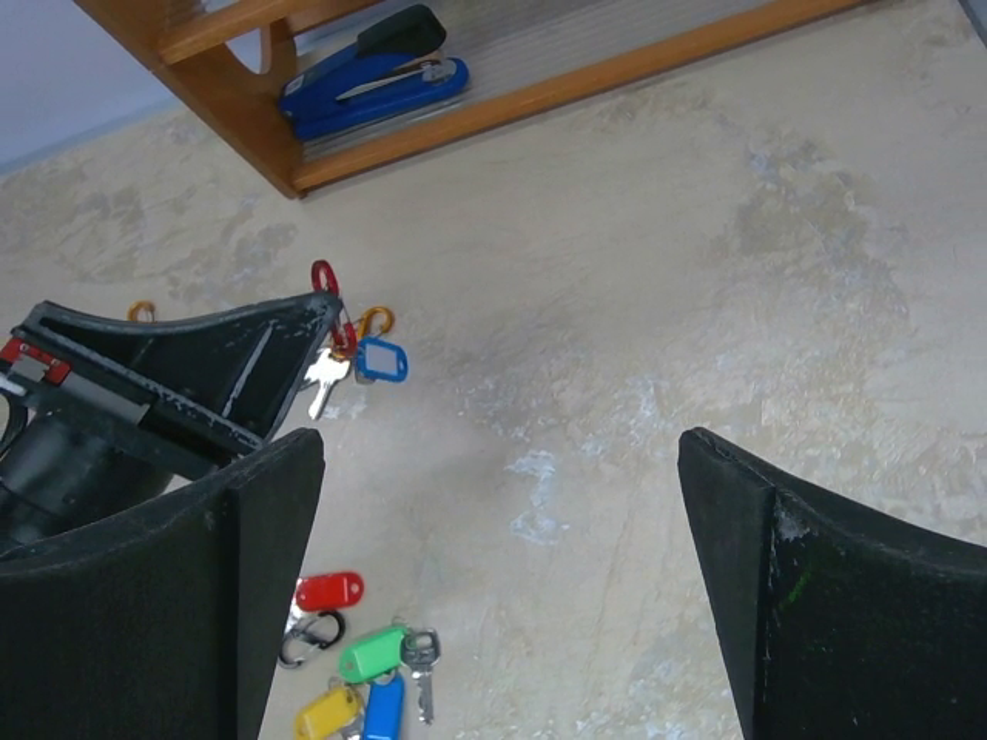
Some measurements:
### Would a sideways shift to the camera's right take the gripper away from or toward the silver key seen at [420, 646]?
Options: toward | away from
away from

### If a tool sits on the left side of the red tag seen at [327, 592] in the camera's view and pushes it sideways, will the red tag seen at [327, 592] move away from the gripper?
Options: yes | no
no

